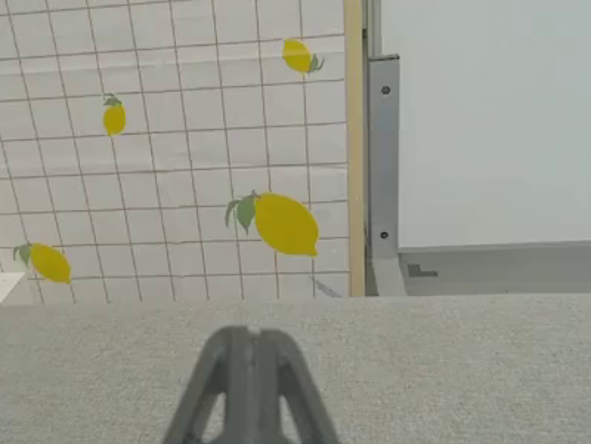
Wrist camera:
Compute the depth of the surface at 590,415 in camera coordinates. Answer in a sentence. In camera coordinates, the surface at 590,415 has a depth of 33.1 centimeters.
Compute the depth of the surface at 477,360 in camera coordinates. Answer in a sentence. In camera coordinates, the surface at 477,360 has a depth of 37.7 centimeters.
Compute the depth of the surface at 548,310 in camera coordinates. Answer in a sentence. In camera coordinates, the surface at 548,310 has a depth of 43.0 centimeters.
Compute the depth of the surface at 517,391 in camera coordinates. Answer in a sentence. In camera coordinates, the surface at 517,391 has a depth of 34.8 centimeters.
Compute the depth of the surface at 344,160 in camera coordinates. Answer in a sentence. In camera coordinates, the surface at 344,160 has a depth of 91.2 centimeters.
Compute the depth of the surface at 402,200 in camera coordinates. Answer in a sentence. In camera coordinates, the surface at 402,200 has a depth of 112.8 centimeters.
